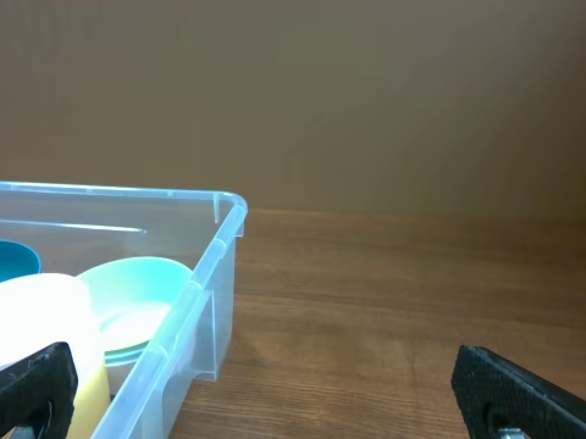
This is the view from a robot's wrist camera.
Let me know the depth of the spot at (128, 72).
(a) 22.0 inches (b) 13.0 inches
a
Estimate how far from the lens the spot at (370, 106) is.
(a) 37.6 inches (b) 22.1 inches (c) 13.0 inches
b
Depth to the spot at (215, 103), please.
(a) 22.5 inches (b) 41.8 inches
a
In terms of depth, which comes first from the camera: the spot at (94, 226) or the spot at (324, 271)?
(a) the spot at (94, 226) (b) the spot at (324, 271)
a
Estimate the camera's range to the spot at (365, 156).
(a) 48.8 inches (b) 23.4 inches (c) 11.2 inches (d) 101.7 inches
b
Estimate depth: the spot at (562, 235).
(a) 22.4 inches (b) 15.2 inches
a
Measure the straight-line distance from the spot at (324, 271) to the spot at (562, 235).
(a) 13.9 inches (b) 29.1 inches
a
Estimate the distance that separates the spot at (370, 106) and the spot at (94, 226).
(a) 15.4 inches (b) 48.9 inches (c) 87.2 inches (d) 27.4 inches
a
